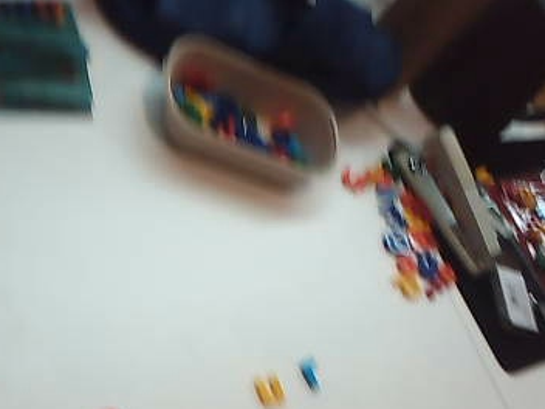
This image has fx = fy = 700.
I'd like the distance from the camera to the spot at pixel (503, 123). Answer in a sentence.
Along the camera's viewing axis, the spot at pixel (503, 123) is 93.6 cm out.

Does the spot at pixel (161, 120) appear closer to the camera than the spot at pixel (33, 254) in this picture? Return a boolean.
False

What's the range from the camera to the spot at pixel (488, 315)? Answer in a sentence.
Looking through the camera, the spot at pixel (488, 315) is about 77.5 cm away.

